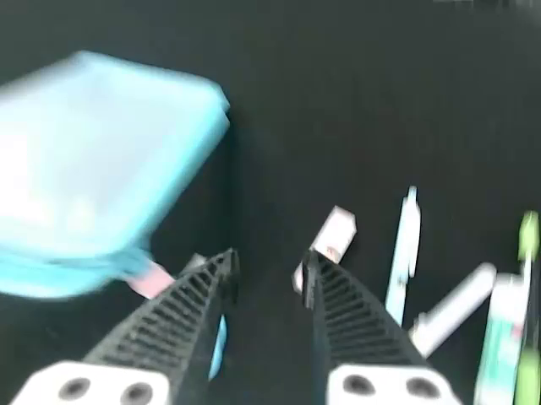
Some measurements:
How far does point 169,359 lie from the point of view of this shot in inches? Number only.
Answer:
3.3
How far does point 500,130 lie from the point of view of this shot in inches? Number only.
Answer:
12.2
How far does point 505,154 lie from the point of view of this shot in inches? Number only.
Answer:
11.9
How far does point 203,15 lie from the point of view of this shot in inches? Number only.
Answer:
13.9
